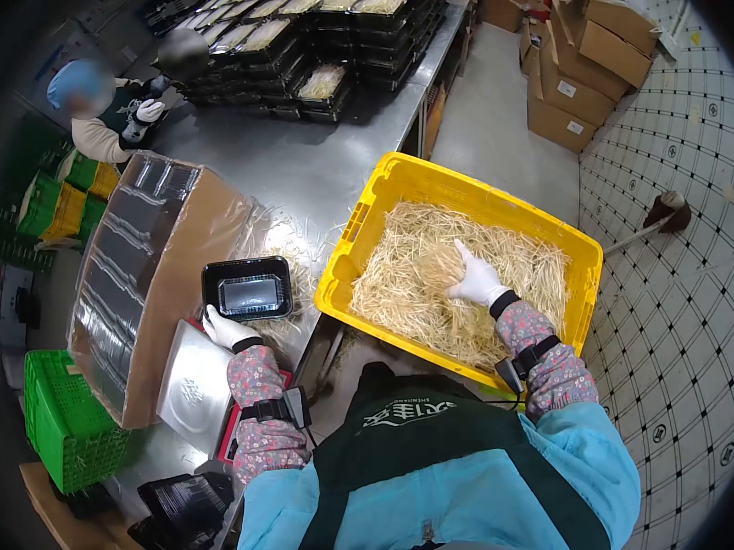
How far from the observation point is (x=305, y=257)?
26.38 inches

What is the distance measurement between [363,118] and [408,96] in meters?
0.168

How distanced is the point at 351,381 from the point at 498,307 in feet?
3.384

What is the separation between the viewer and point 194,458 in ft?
1.932

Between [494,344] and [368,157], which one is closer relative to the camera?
[494,344]

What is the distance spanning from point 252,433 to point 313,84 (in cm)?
81.9

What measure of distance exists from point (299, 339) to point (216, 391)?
23.4 centimetres

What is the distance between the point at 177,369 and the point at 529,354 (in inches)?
29.57

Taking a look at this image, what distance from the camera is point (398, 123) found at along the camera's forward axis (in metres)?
0.722

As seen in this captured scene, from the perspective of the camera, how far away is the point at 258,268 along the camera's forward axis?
585 mm

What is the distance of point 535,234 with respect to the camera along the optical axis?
0.613 m

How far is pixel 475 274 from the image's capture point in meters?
0.505

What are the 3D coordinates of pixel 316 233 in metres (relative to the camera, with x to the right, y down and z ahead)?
(-0.125, -0.101, 0.683)

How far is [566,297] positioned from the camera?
557 mm

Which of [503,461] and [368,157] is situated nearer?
[503,461]

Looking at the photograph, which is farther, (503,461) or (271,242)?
(271,242)

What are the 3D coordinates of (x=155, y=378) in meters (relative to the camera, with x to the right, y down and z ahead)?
(-0.538, 0.271, 0.537)

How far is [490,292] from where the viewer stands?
479 mm

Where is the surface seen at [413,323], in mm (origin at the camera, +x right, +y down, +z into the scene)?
(111, 115, 664)

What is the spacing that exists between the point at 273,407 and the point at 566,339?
0.611m

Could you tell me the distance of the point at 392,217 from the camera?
0.776 metres
